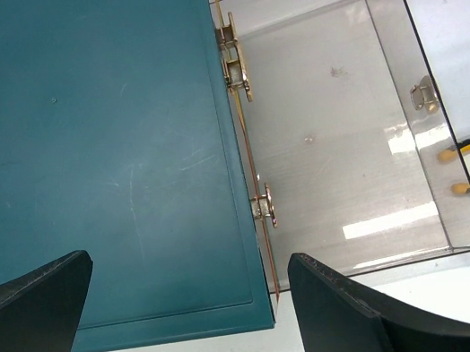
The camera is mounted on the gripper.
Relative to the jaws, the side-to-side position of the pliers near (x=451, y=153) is 277 millimetres right.
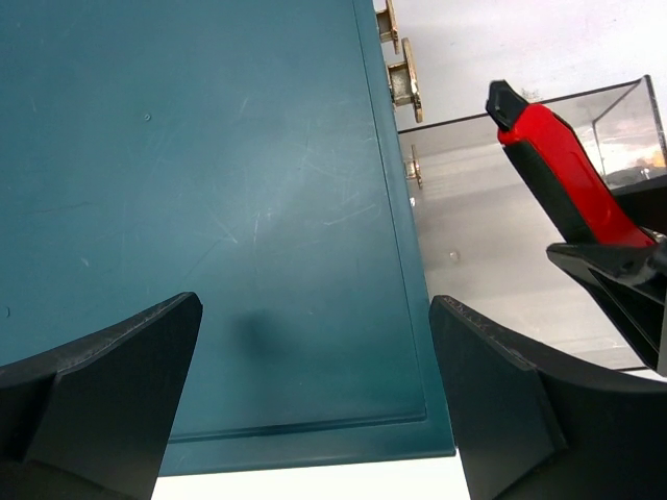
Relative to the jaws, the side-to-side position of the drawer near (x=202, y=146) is 53 millimetres left.
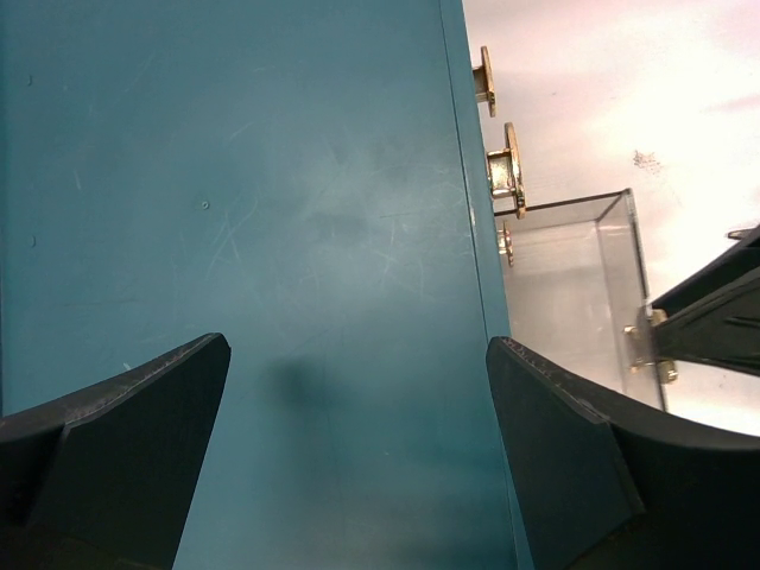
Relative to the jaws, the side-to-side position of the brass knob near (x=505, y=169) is 59 millimetres right.
